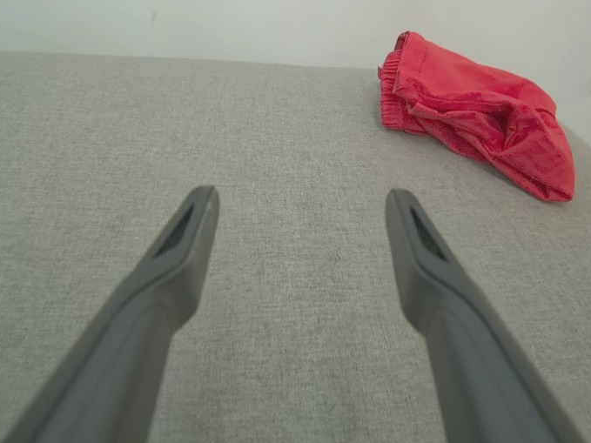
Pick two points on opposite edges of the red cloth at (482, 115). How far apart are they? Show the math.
Real span ≈ 15.1 cm
Endpoints: (381, 68), (572, 157)
Span in the image = sqrt((572 - 381)^2 + (157 - 68)^2) = 211 px
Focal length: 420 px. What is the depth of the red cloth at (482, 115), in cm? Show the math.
Depth = focal length * real span / span in the image = 420 * 15.1 / 211 = 30.1 cm
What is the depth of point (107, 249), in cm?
20.7
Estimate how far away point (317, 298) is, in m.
0.20
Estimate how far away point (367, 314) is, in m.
0.20
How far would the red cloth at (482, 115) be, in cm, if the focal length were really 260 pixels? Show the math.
Depth = focal length * real span / span in the image = 260 * 15.1 / 211 = 18.6 cm
